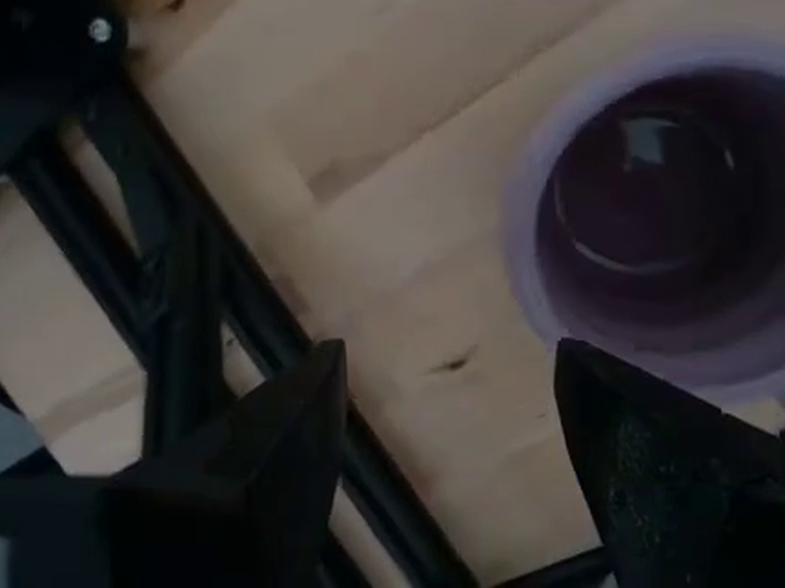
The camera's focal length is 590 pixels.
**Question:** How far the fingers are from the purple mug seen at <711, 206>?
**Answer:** The straight-line distance between the gripper tips and the purple mug seen at <711, 206> is 160 millimetres.

